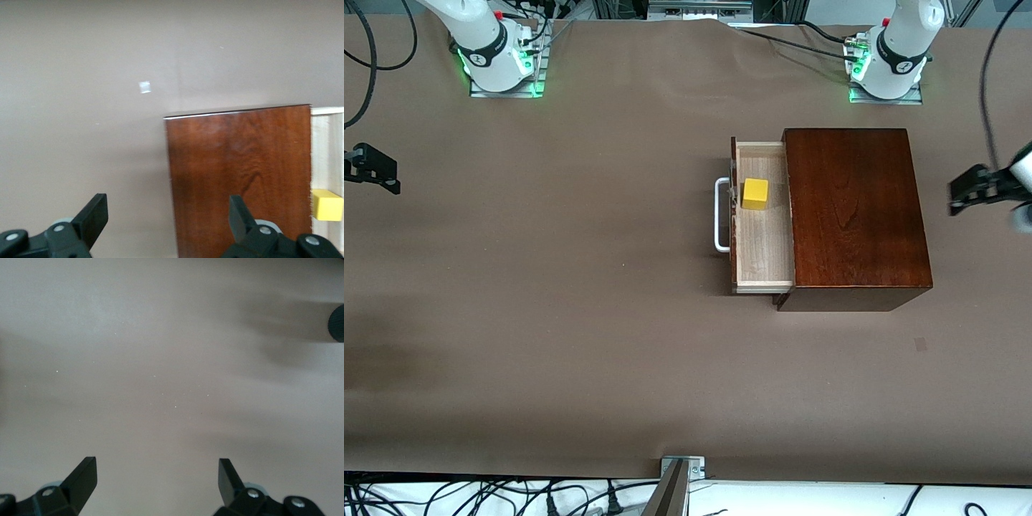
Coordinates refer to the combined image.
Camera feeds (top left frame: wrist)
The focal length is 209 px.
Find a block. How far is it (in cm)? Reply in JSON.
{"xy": [326, 205], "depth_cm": 41.6}
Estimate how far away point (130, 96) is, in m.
0.567
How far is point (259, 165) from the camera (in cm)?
37.1
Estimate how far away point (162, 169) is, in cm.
59.0
